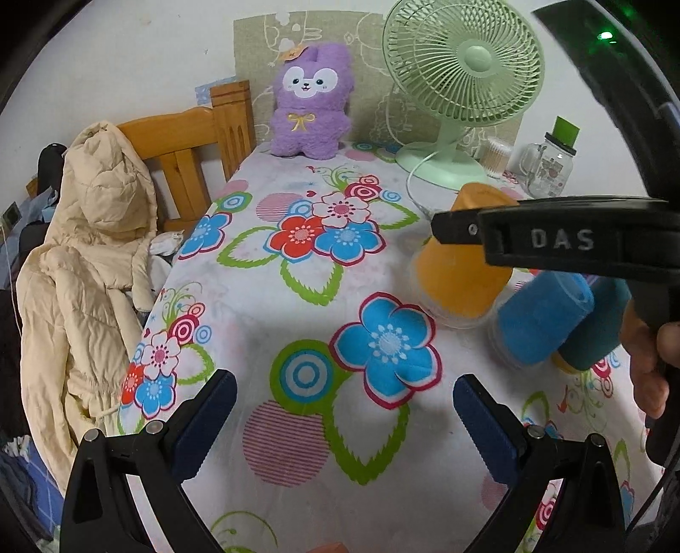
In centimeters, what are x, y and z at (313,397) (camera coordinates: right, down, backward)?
(-2.0, 7.0, -17.1)

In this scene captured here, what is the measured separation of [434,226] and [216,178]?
57.1 cm

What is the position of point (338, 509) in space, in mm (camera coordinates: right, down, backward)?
(-3, 133, -124)

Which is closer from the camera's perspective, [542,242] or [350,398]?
[542,242]

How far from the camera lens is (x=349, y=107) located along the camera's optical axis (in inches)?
16.39

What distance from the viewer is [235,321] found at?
0.204 m

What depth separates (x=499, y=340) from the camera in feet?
0.626

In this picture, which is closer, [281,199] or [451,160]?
[281,199]

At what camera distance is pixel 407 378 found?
0.182m

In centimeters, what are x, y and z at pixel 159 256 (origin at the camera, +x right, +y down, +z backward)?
(-40.7, -9.1, -47.3)

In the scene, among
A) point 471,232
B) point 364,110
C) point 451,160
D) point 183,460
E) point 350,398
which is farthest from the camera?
point 364,110

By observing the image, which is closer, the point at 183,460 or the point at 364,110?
the point at 183,460

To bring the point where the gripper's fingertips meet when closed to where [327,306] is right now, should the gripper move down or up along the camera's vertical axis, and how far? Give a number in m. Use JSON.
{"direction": "up", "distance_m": 0.027}

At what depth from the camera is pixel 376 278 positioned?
24.0cm

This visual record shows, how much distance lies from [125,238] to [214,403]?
22.80 inches

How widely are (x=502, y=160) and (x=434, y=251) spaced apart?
41.7cm

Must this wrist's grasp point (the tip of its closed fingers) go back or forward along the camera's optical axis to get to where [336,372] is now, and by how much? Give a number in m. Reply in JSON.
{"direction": "forward", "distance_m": 0.053}

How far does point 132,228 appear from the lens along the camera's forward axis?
0.430 metres

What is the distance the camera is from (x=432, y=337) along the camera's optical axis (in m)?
0.204

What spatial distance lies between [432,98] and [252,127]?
0.356m

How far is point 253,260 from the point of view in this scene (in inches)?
9.77

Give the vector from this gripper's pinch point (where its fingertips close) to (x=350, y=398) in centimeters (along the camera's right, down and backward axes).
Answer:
(0.6, 3.6, -4.1)

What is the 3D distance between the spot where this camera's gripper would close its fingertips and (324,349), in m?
0.065

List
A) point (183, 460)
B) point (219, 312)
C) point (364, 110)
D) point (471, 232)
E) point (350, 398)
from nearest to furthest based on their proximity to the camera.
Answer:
point (183, 460) → point (471, 232) → point (350, 398) → point (219, 312) → point (364, 110)

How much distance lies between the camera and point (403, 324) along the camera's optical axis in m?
0.211

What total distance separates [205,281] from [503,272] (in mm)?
250

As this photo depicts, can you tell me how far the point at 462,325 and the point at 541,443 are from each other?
0.139 m
